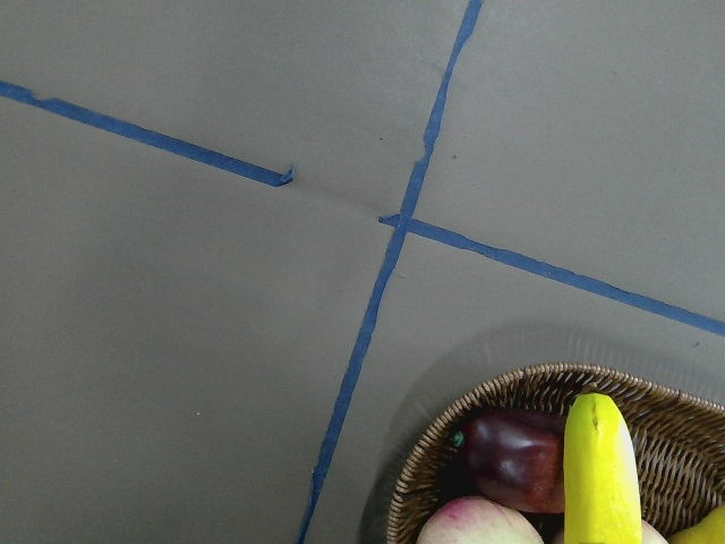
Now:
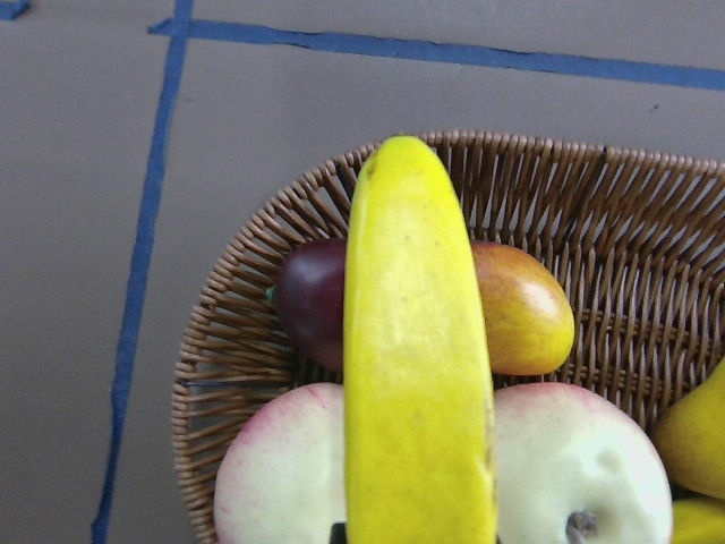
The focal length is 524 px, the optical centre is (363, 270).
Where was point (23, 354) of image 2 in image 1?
[250, 438]
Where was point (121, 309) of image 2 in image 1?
[329, 417]
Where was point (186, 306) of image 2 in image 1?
[376, 422]
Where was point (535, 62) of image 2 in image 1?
[632, 299]
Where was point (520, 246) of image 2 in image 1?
hidden
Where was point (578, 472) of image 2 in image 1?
out of view
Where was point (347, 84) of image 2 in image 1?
[511, 288]
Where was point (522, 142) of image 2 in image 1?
[635, 380]
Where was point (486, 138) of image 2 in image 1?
[615, 374]
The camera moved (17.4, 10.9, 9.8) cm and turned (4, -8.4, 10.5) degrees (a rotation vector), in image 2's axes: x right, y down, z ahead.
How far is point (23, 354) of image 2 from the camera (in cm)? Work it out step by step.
Match in image 1: (250, 438)
Lens distortion: small
With the camera's turn undone = (250, 438) rotated by (-4, 8.4, -10.5) degrees = (362, 487)
Parallax in x = 362 - 23 = 339 px
Pixels from centre = 362 - 363 = -1 px
Depth = (focal length · move right - pixels from centre · move ahead) / parallax = (524 · 17.4 - (-1) · 9.8) / 339 = (9117.6 - (-9.8)) / 339 = 9127.4 / 339 = 26.9 cm
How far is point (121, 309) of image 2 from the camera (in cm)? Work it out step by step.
Match in image 1: (329, 417)
Lens distortion: small
With the camera's turn undone = (329, 417) rotated by (-4, 8.4, -10.5) degrees = (437, 455)
Parallax in x = 437 - 121 = 316 px
Pixels from centre = 437 - 363 = 74 px
Depth = (focal length · move right - pixels from centre · move ahead) / parallax = (524 · 17.4 - 74 · 9.8) / 316 = (9117.6 - 725.2) / 316 = 8392.4 / 316 = 26.6 cm
